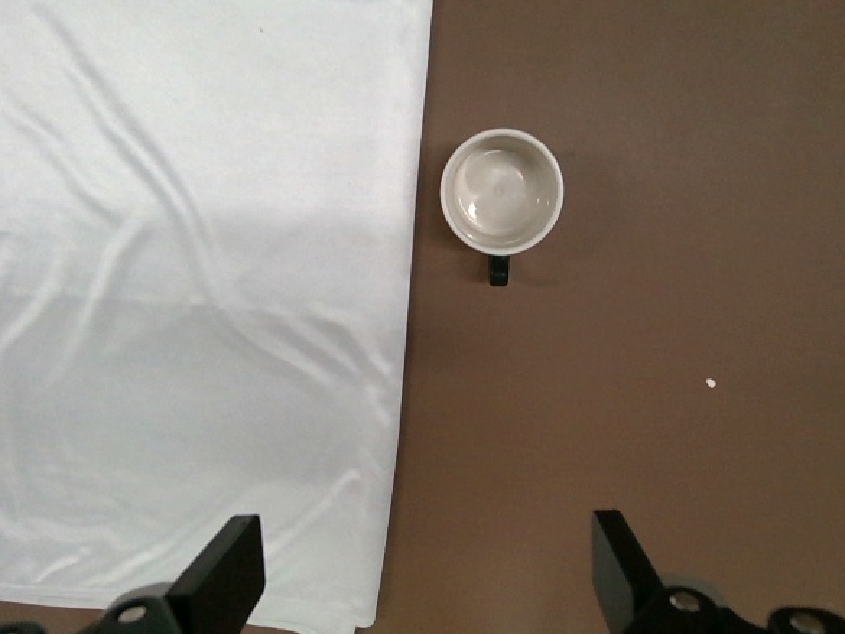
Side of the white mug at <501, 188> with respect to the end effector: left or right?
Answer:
Right, as far as I can tell.
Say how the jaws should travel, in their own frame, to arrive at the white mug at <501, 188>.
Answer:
The gripper should go 4.7 centimeters right, 13.6 centimeters up and 36.2 centimeters forward.
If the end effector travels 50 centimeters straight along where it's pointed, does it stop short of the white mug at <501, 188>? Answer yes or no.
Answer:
no
